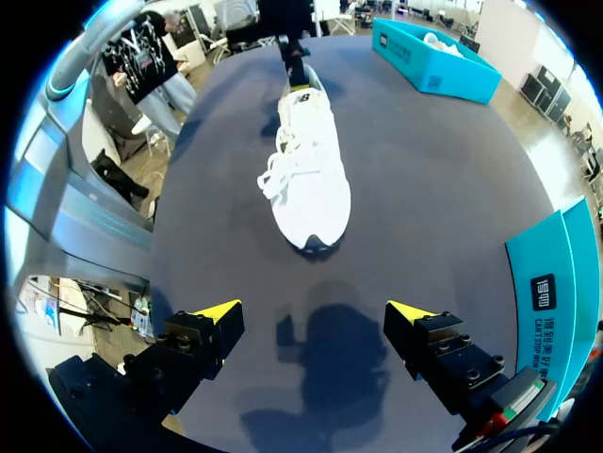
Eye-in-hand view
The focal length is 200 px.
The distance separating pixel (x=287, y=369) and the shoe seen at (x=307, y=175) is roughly 0.24 metres.
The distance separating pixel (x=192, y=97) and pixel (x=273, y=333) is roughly 1.62 metres.
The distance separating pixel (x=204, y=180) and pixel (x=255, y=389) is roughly 0.36 metres.
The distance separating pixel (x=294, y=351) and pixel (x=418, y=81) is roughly 0.62 metres.
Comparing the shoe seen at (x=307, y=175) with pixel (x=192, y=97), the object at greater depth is pixel (x=192, y=97).
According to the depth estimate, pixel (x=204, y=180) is 0.32 metres from the camera.
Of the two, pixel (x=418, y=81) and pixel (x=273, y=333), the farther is pixel (x=418, y=81).
